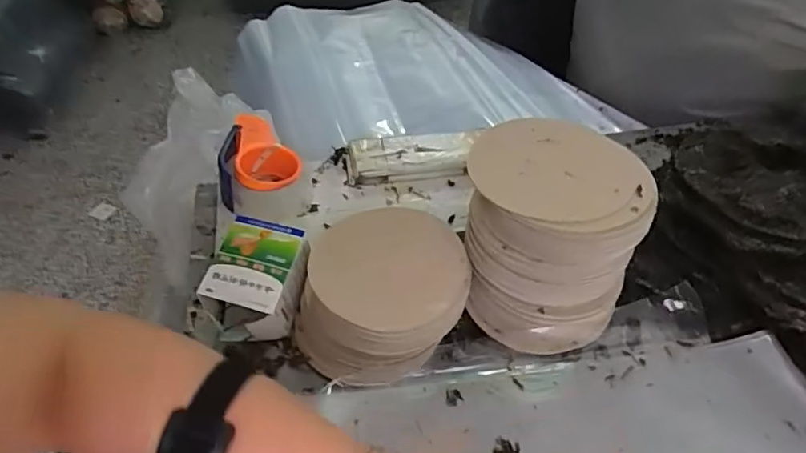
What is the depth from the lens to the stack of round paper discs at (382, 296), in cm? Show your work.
Edges: (382, 208), (382, 384)
Physical size across the view ≈ 18.0 cm
Size in pixels = 384 - 208 = 176 px
Focal length ≈ 560 px
Distance = focal length · physical size / size in pixels = 560 · 18.0 / 176 = 57.3 cm
